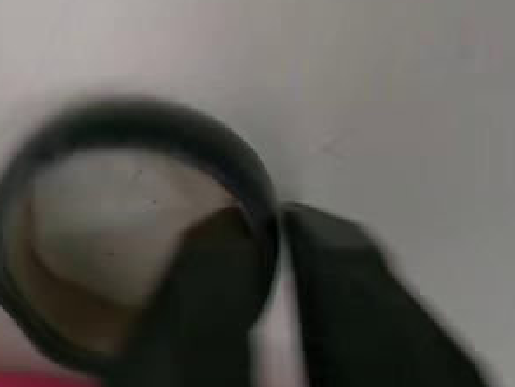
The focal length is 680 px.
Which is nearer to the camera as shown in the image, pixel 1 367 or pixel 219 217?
pixel 219 217

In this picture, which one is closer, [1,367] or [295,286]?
[295,286]

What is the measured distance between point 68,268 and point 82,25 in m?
0.04

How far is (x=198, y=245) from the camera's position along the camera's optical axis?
83 mm

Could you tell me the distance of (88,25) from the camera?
0.09 m

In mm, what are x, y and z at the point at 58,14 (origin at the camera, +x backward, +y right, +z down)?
(-88, -26, -24)

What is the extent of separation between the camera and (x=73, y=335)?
9.9 cm

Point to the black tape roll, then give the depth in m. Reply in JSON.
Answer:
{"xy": [42, 191], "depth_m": 0.094}

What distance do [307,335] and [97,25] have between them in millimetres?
48

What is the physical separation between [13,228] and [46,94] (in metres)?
0.02

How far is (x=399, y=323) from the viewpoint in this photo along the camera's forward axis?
7.3 centimetres

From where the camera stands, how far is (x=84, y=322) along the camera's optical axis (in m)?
0.10

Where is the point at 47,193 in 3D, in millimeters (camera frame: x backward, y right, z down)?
(-94, -29, 0)

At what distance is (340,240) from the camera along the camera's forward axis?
8.3 centimetres

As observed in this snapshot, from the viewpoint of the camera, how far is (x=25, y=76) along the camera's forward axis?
0.300 ft

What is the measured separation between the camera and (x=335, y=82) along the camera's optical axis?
9.5 centimetres
